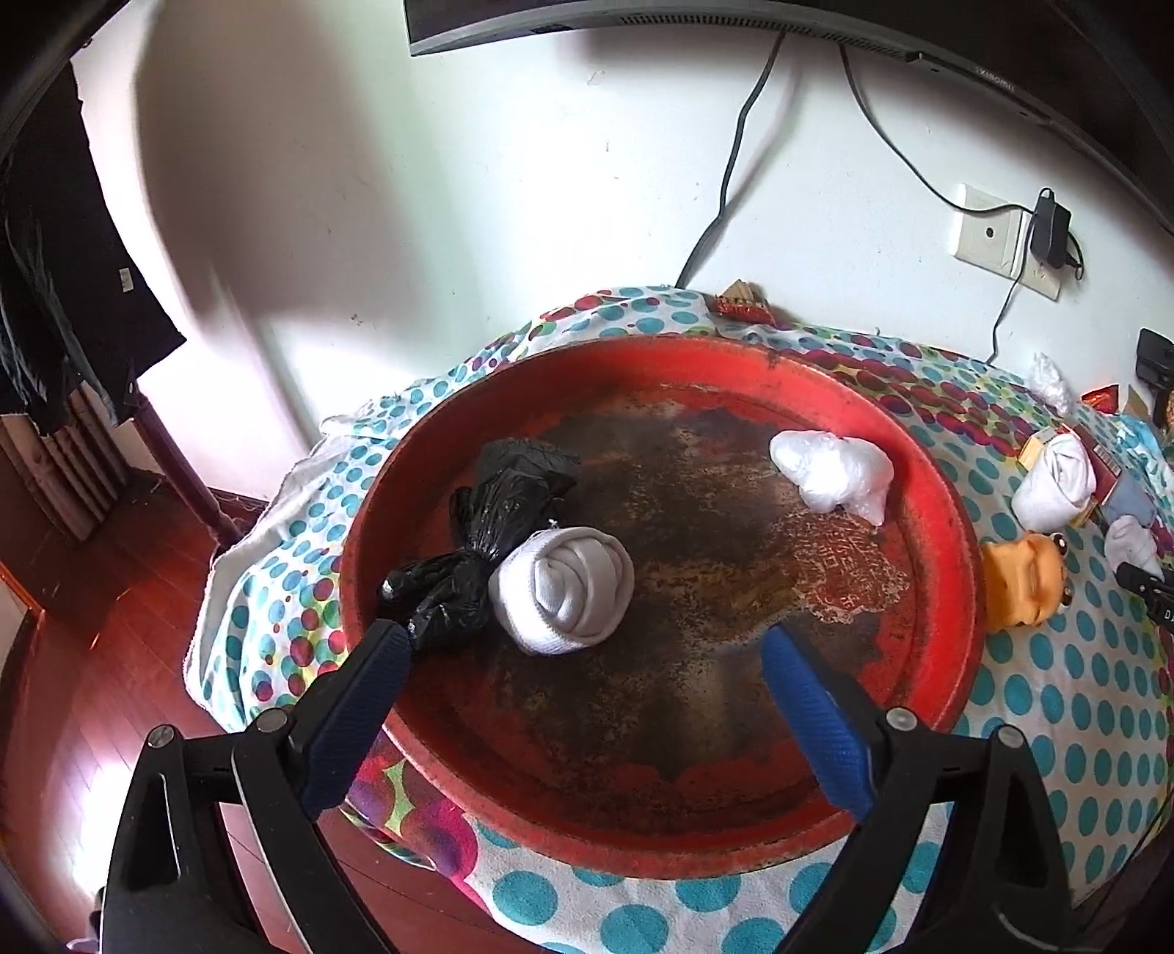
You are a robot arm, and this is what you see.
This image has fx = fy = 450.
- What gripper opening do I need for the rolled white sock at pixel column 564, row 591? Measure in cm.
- 6.2 centimeters
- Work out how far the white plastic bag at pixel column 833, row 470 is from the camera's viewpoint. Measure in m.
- 0.212 meters
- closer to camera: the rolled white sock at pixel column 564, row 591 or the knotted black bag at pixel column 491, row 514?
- the rolled white sock
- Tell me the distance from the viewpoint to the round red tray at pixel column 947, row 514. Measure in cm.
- 18.4 centimeters
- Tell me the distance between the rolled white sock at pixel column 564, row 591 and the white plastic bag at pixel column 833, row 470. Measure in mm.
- 154 millimeters
